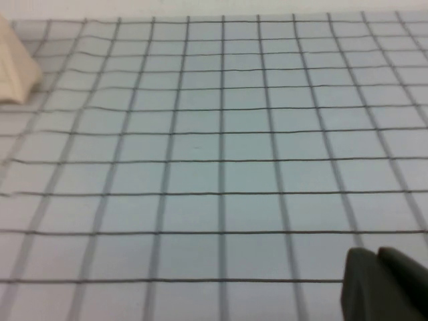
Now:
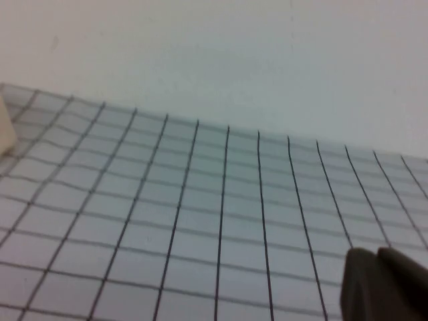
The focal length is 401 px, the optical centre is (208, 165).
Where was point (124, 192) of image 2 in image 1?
[160, 105]
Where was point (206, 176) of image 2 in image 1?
[243, 72]
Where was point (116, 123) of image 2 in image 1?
[137, 37]
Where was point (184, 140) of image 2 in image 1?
[212, 39]
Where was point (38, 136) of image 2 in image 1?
[62, 67]
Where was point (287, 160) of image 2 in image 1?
[331, 36]
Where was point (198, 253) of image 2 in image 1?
[250, 150]
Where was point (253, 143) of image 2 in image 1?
[289, 26]
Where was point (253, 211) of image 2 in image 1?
[301, 97]
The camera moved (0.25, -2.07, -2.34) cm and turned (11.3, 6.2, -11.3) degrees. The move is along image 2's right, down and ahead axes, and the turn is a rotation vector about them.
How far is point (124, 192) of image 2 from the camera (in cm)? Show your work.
In image 1: (160, 105)
Lens distortion: small
With the camera's turn undone = (160, 105) rotated by (-11.3, -6.2, 11.3) degrees = (121, 171)
Disparity in y = 171 - 192 = -21 px
Pixels from centre = 171 - 165 = 6 px
Depth = (focal length * move down - pixels from centre * move ahead) / disparity = (401 * (-2.07) - 6 * (-2.34)) / (-21) = (-830.07 - (-14.04)) / (-21) = -816.03 / (-21) = 38.9 cm
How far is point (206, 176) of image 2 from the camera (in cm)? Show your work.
In image 1: (243, 72)
Lens distortion: small
With the camera's turn undone = (243, 72) rotated by (-11.3, -6.2, 11.3) degrees = (209, 157)
Disparity in y = 157 - 176 = -19 px
Pixels from centre = 157 - 165 = -8 px
Depth = (focal length * move down - pixels from centre * move ahead) / disparity = (401 * (-2.07) - (-8) * (-2.34)) / (-19) = (-830.07 - 18.72) / (-19) = -848.79 / (-19) = 44.7 cm
